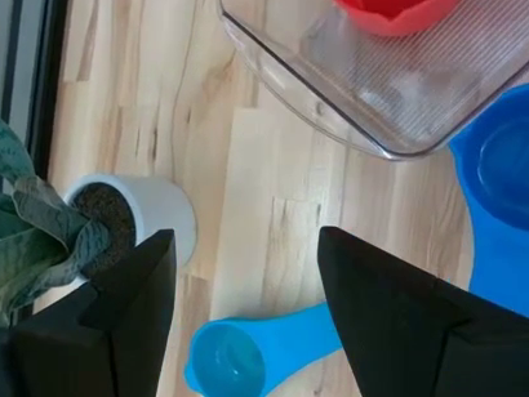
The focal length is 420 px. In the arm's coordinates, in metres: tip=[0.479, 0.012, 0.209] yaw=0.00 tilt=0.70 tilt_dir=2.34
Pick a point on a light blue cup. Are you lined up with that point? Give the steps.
Light blue cup: pixel (229, 360)
Spot straight below the gripper: (375, 235)
Offset right in the image ≈ -0.112 m
Offset up in the image ≈ -0.098 m
Image right, in the arm's axes = (cos(yaw), sin(yaw)) = (cos(0.00), sin(0.00)) = (1.000, 0.000)
Image up, in the arm's axes = (-sin(yaw), cos(yaw)) = (0.000, 1.000)
Move = offset right × image right + offset up × image up = -0.112 × (1.000, 0.000) + (-0.098) × (0.000, 1.000) = (-0.112, -0.098) m
Target = tip + move = (0.479, 0.012) + (-0.112, -0.098) = (0.367, -0.086) m
Length of the move = √((-0.112)² + (-0.098)²) = 0.149 m
Lined up (within 0.02 m)? 0.149 ≥ 0.02, so no
